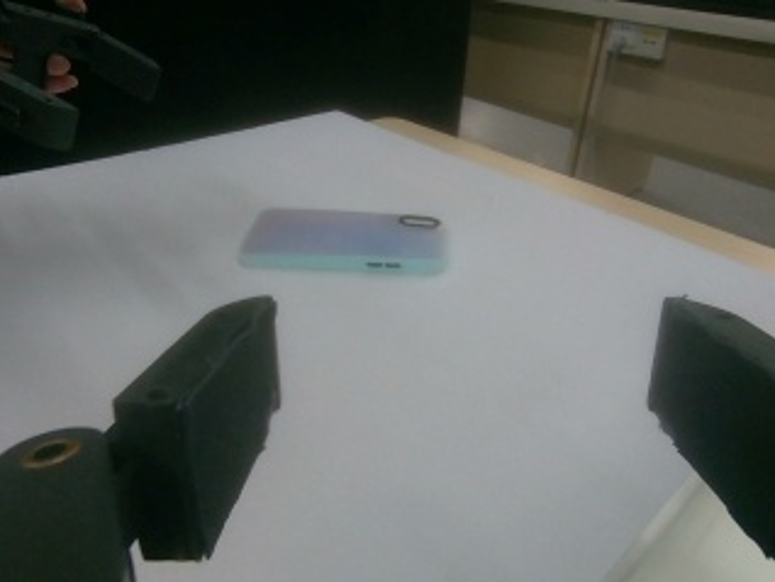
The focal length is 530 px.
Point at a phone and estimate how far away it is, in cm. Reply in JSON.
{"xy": [344, 242], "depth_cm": 40.5}
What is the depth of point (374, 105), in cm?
167.0
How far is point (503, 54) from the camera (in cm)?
187.7
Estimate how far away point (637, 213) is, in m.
0.524
